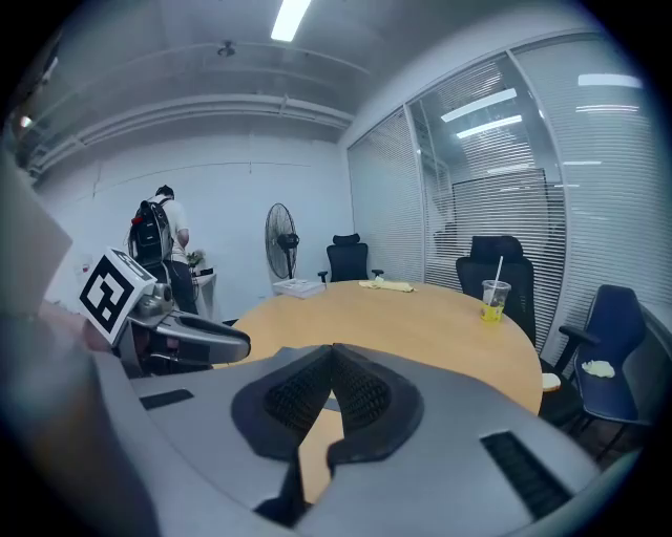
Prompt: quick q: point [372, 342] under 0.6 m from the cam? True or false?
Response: True

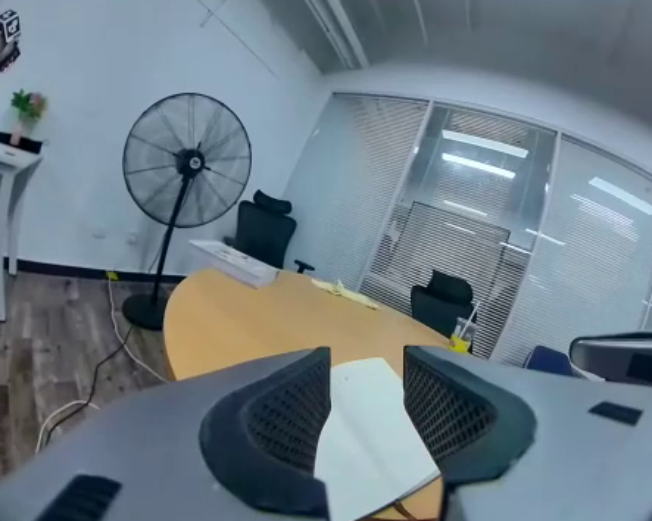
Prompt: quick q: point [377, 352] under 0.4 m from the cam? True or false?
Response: False

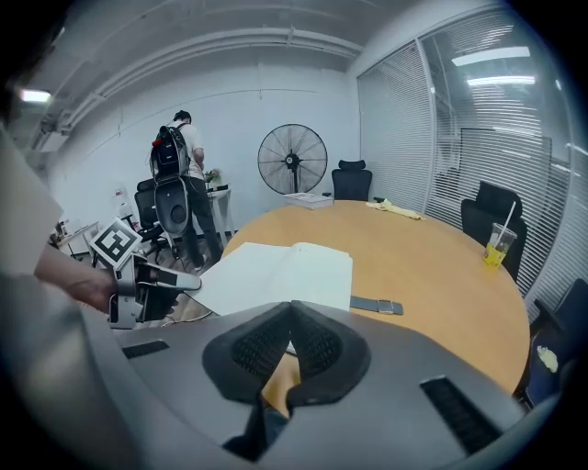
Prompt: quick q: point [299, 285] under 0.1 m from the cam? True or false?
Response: False

